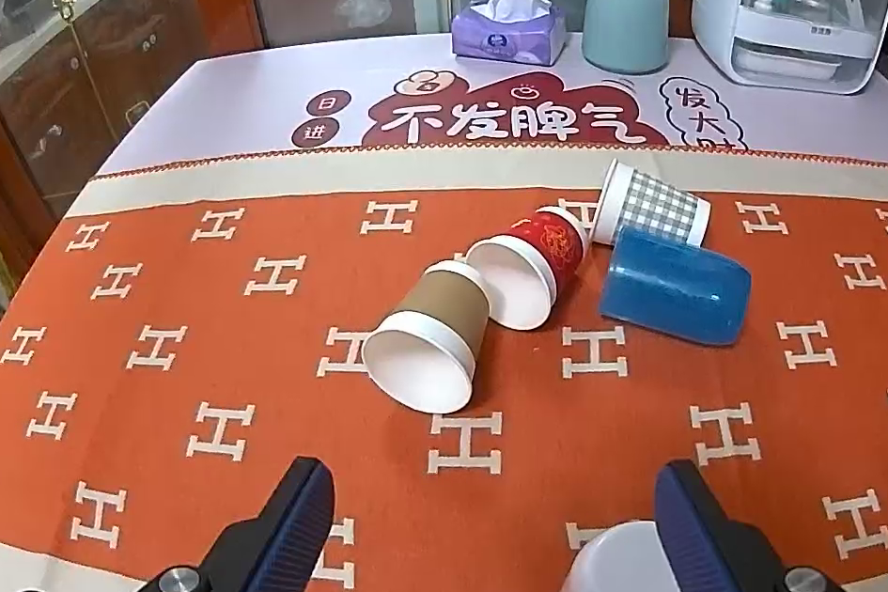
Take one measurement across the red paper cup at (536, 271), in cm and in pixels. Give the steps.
Physical size ~ 6.3 cm
Endpoints: (511, 226), (554, 304)
Size in pixels = sqrt((554 - 511)**2 + (304 - 226)**2) = 89 px
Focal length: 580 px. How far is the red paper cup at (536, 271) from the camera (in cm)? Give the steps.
Distance from the camera = focal length * physical size / size in pixels = 580 * 6.3 / 89 = 41.1 cm
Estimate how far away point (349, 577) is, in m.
0.314
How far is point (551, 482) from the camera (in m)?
0.355
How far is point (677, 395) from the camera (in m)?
0.395
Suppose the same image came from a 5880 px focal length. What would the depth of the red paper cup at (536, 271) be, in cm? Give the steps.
Distance from the camera = focal length * physical size / size in pixels = 5880 * 6.3 / 89 = 416.2 cm
